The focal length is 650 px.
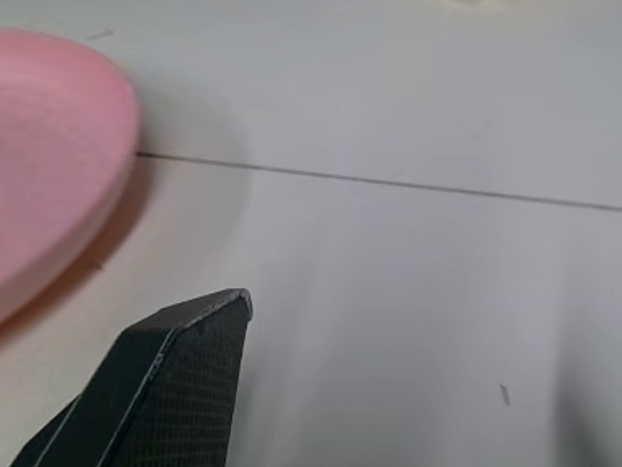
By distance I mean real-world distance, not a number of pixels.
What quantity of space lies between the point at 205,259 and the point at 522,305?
9.3 cm

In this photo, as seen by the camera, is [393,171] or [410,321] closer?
[410,321]

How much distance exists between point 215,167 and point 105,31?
0.150 metres

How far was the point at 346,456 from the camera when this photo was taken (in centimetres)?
14.0

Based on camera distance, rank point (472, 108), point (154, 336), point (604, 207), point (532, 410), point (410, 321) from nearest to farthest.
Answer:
point (154, 336), point (532, 410), point (410, 321), point (604, 207), point (472, 108)

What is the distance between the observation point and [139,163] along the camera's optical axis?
0.237 metres

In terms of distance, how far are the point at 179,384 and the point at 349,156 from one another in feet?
0.553

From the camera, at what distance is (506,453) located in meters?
0.137

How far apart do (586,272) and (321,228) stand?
81 mm

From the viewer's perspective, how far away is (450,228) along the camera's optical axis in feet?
0.656

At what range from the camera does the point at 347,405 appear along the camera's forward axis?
151mm

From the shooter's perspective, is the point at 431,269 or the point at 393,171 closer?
the point at 431,269

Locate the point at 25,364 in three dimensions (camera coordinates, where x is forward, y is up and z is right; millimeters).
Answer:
(166, -33, -71)

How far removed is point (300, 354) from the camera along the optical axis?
0.538ft

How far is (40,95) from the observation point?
10.31 inches

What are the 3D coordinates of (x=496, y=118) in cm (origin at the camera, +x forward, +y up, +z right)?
(25.2, 4.5, 7.4)

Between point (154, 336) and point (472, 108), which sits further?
point (472, 108)

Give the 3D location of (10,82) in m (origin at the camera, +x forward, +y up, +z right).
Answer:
(0.269, 0.059, -0.118)

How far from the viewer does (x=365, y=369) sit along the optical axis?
0.159m

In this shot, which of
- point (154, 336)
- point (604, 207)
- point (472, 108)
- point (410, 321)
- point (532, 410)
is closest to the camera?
point (154, 336)

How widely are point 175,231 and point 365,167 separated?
0.069 metres

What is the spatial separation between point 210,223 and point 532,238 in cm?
10.1

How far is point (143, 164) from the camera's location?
236 millimetres
